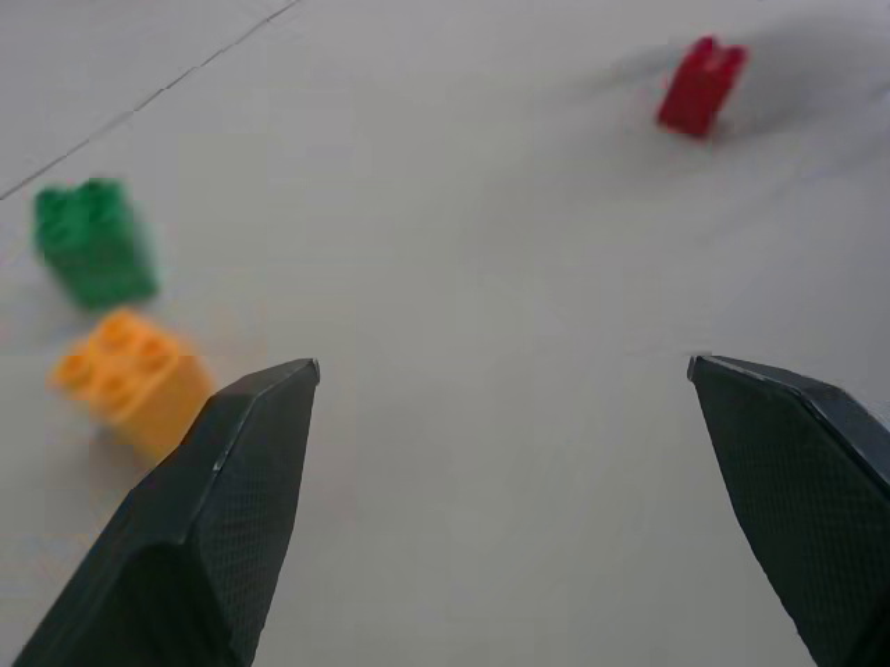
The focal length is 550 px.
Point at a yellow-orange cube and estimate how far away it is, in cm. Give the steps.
Pixel: (134, 374)
Endpoints: (104, 421), (173, 336)
Span in pixels = √((173 − 104)² + (421 − 336)²) = 109 px
Physical span ≈ 3.3 cm
Depth = focal length × physical span / span in pixels = 550 × 3.3 / 109 = 16.7 cm
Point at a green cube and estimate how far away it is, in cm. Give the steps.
Pixel: (88, 235)
Endpoints: (77, 187), (107, 306)
Span in pixels = √((107 − 77)² + (306 − 187)²) = 123 px
Physical span ≈ 4.8 cm
Depth = focal length × physical span / span in pixels = 550 × 4.8 / 123 = 21.5 cm
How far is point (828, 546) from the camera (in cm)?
6.5
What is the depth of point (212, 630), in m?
0.06
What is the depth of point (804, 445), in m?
0.07
